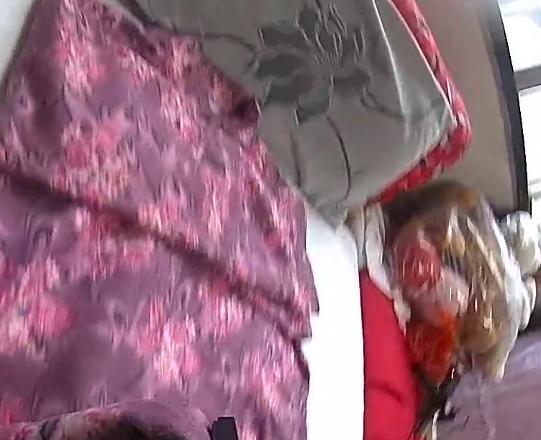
[request] Tell me whether point (456,165) is closer to the camera than point (50,194). Reply YES or NO.
[reply] NO.
[request] Estimate the true distance between point (10,171) and point (392,19).
[reply] 19.5 inches.
[request] Going by depth from the camera, is point (392,19) the nearer one relative to point (134,207)? Reply YES or NO.
[reply] NO.
[request] What's the camera depth reading for point (494,350)?
[reply] 44.5 inches.
